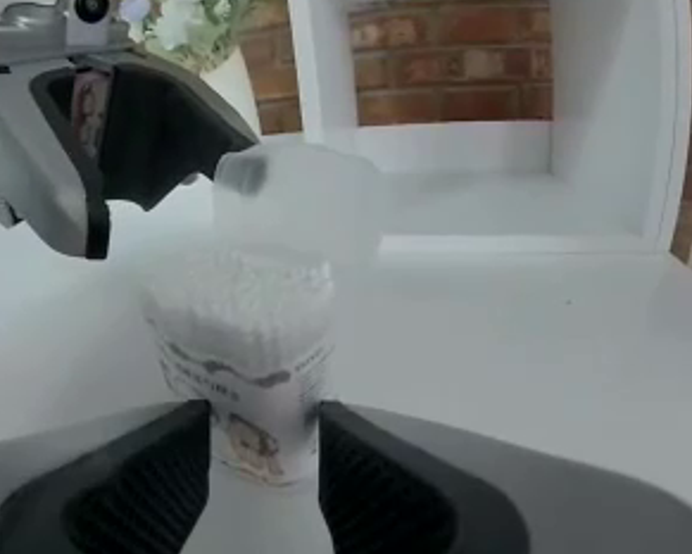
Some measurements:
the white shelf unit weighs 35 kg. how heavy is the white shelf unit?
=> the white shelf unit weighs 35 kg.
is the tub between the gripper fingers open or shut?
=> open
Tell me how far into the scene the spot at pixel (93,331) sits, measured from the camera. In centimeters, please.
=> 21.4
For this image, determine the depth of the cotton swab container at (243,336). In centimeters, please.
=> 9.0
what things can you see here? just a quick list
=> cotton swab container, robot grippers, white shelf, flowers in a vase, brick wall
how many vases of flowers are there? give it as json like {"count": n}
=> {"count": 1}
